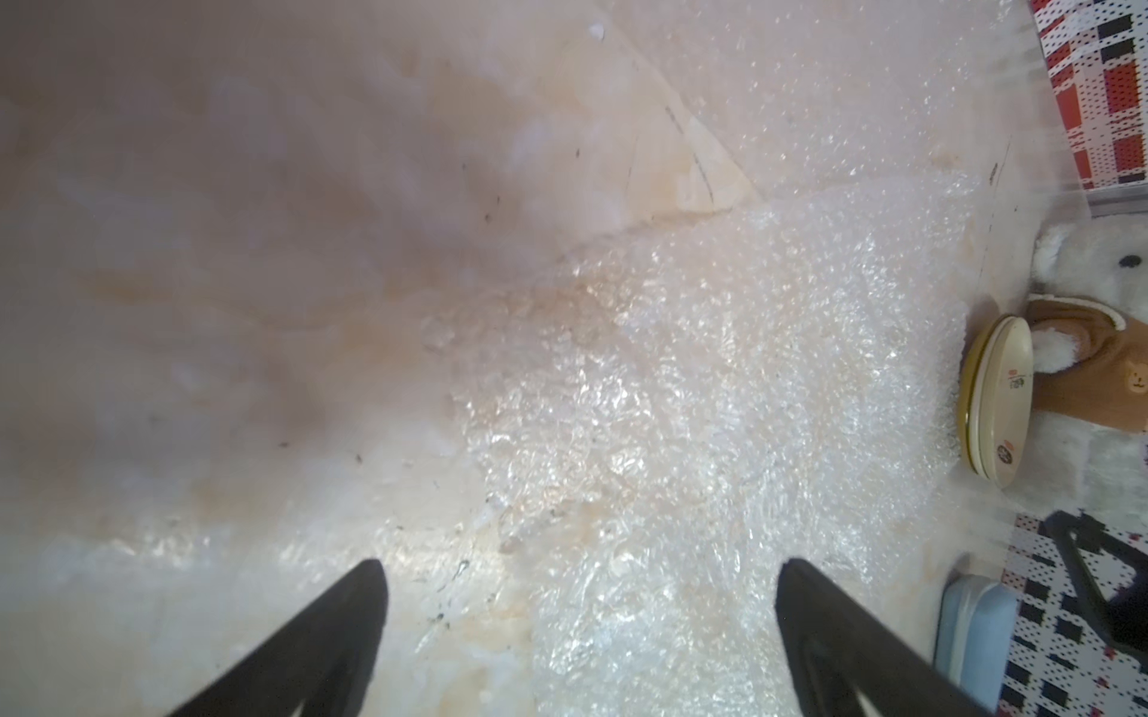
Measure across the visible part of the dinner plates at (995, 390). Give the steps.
Physical size ≈ 14.5 cm
Opposite edges: (987, 479), (1002, 315)
Apparent size = √((1002 - 987)² + (479 - 315)²) = 165 px
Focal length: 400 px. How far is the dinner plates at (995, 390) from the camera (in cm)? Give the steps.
Distance from the camera = focal length · physical size / apparent size = 400 · 14.5 / 165 = 35.2 cm
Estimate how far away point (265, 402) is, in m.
0.116
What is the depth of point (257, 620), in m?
0.121
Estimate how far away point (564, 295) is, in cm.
16.1
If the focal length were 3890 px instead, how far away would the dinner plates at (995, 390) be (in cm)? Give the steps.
Distance from the camera = focal length · physical size / apparent size = 3890 · 14.5 / 165 = 341.8 cm
